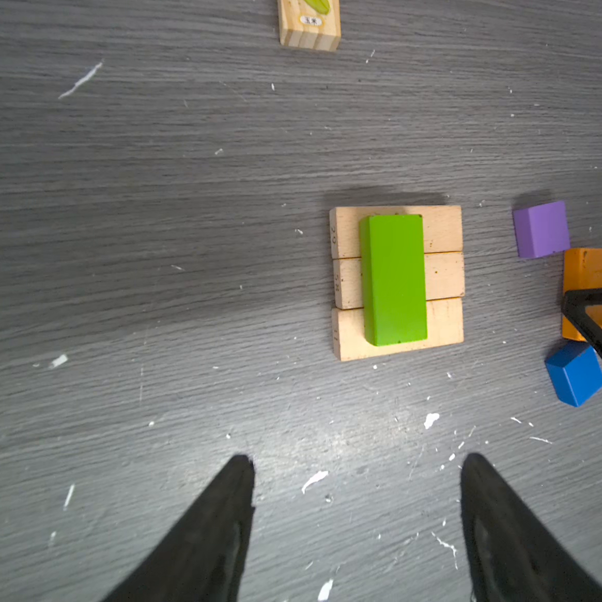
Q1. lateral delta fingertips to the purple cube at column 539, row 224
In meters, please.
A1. 0.117 m right

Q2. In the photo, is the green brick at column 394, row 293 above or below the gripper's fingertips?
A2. above

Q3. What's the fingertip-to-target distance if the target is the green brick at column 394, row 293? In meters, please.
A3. roughly 0.092 m

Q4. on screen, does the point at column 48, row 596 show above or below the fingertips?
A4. below

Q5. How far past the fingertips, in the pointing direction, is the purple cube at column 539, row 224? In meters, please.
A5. roughly 0.141 m

